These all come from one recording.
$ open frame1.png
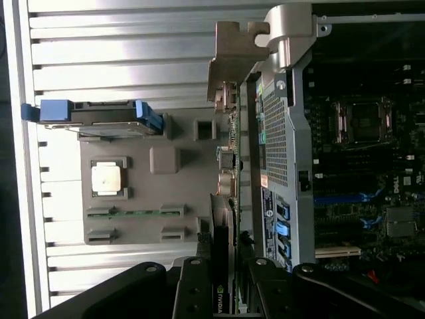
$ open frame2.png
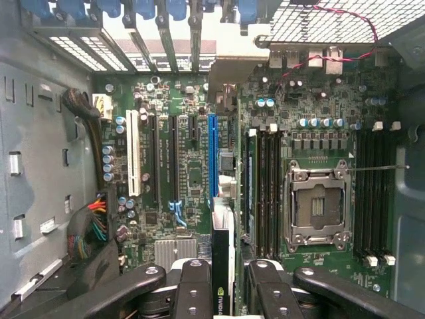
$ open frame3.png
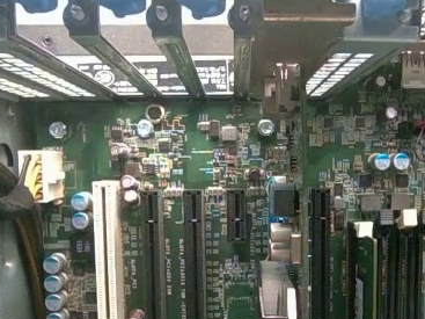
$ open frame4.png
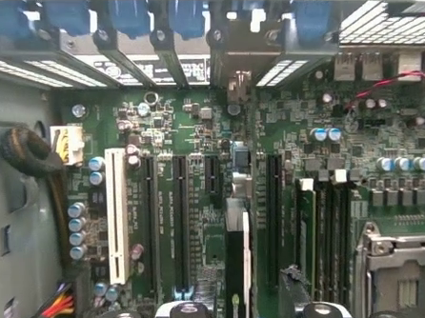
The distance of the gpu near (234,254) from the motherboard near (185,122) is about 10.2 cm.
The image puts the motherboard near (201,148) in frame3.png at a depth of 22.7 cm.
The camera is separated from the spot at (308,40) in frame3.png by 11.9 cm.
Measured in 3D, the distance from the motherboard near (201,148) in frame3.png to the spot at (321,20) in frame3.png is 12.5 cm.
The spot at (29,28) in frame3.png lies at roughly 12.4 cm from the camera.
